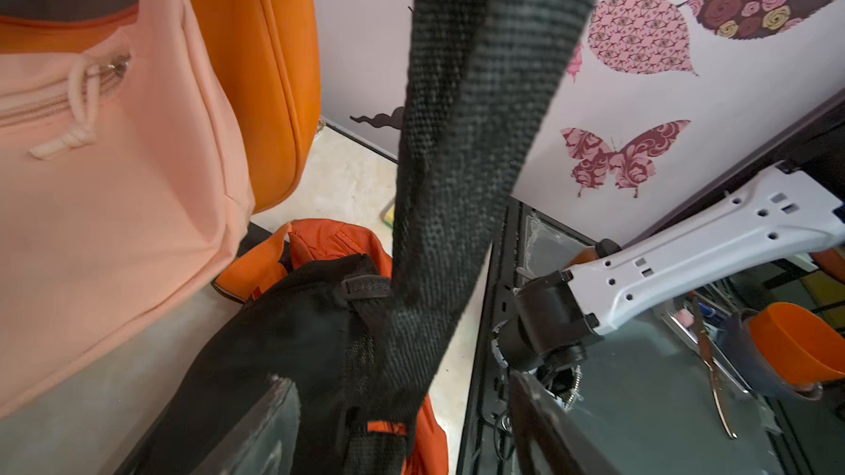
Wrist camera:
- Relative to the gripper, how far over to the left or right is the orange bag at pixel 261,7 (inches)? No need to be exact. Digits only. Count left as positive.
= 3
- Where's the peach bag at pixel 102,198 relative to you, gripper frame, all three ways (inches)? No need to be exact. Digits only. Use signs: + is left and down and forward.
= (5, -1, 3)
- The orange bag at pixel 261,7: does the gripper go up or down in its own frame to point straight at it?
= up
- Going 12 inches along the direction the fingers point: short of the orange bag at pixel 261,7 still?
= No
